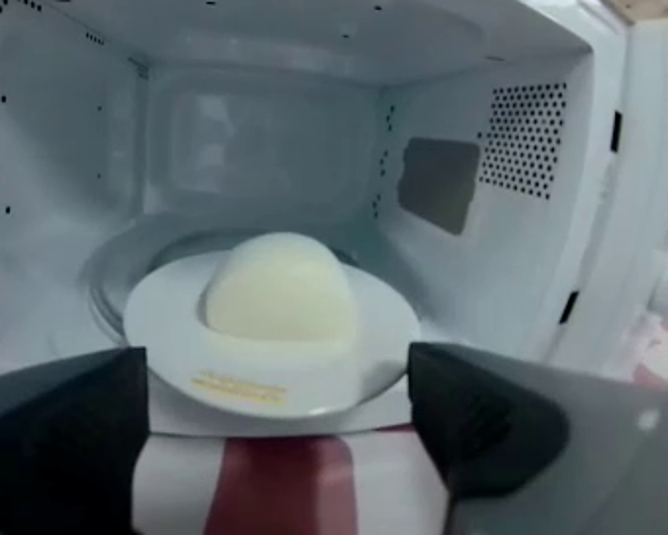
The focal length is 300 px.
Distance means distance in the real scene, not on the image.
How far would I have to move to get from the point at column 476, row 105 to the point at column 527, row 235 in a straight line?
10.1 centimeters
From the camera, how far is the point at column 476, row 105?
19.1 centimeters
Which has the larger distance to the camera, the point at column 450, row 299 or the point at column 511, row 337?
The point at column 450, row 299
